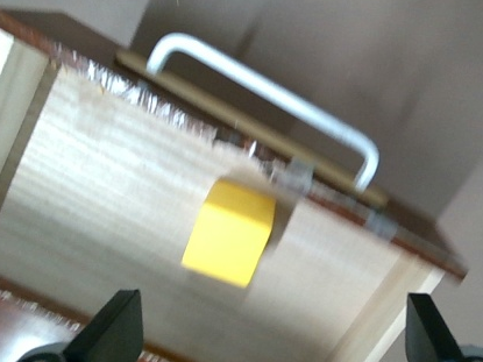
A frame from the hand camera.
> From this photo, how wide is the block at pixel column 229, row 232? Answer in centimetres. Just the number.
4.9
> What's the depth of the block at pixel column 229, row 232 in this frame? Answer in centimetres. Just the number.
30.3
> Distance between the drawer at pixel column 107, row 174 and the block at pixel column 229, row 232 please
Answer in centimetres. Just the number.
11.4
